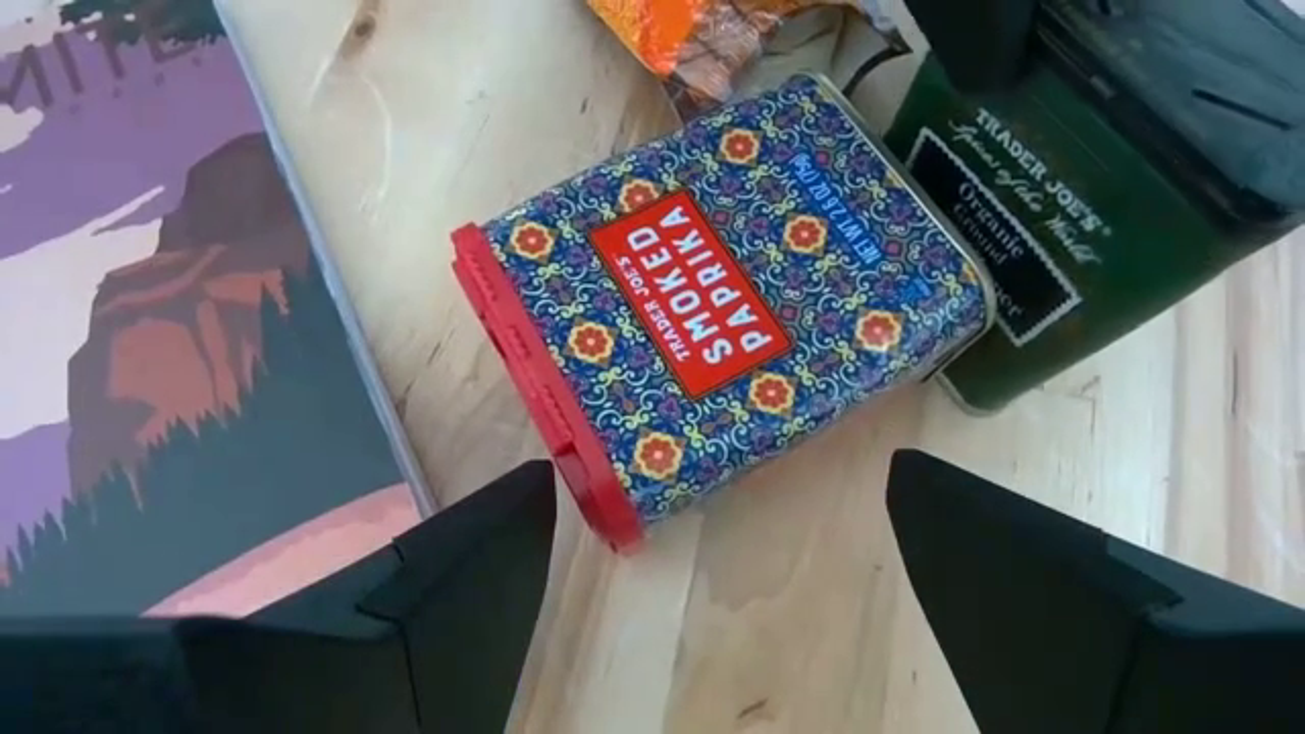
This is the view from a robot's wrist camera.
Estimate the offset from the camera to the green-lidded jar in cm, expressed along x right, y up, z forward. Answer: 6.7, 3.0, 9.6
